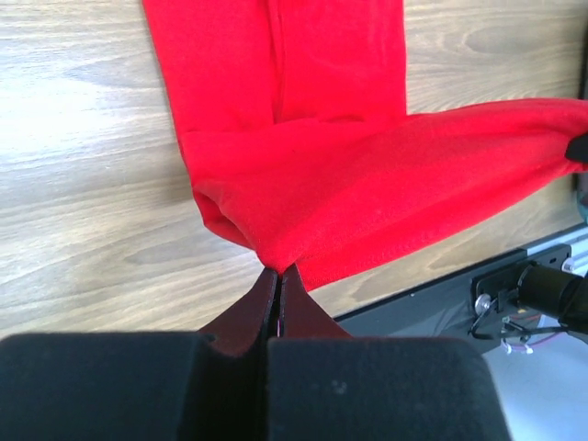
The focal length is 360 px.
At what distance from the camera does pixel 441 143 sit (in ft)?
0.645

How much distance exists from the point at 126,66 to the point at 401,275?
1.076 ft

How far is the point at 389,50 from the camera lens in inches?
13.24

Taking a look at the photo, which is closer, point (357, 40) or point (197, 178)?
point (197, 178)

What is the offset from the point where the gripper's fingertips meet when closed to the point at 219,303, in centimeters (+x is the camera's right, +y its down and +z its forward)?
(-6.1, 5.0, 16.6)

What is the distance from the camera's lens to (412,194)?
173 millimetres

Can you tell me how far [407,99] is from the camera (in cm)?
36.2

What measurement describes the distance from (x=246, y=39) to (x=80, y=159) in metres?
0.152

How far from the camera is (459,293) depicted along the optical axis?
1.472ft

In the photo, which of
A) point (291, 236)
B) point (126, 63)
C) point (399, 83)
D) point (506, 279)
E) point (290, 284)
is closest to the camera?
point (290, 284)

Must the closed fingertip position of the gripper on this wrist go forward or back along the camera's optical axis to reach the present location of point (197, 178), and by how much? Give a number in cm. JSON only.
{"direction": "forward", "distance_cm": 11.9}

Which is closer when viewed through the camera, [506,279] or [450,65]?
[450,65]

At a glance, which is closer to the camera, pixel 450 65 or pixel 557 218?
pixel 450 65

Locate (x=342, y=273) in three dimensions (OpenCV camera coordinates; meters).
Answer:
(0.020, 0.021, 0.158)

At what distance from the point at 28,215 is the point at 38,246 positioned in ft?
0.074

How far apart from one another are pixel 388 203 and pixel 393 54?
234 mm

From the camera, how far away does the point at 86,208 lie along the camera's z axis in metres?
0.259

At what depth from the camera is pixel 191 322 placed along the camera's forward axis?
0.308m

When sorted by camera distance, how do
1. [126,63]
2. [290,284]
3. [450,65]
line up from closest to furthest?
1. [290,284]
2. [126,63]
3. [450,65]

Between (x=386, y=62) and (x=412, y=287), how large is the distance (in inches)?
9.59

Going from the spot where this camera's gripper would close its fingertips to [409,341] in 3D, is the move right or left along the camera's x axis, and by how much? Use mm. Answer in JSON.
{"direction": "right", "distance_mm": 17}

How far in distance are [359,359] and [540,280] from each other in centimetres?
52.9

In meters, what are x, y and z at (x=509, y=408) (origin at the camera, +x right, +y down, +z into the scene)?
(0.321, 0.277, 0.536)

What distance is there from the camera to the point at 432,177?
0.179m

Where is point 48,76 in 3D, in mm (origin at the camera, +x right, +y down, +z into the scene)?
(-164, -98, 235)

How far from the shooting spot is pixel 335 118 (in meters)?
0.320

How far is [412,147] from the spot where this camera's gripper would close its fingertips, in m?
0.103
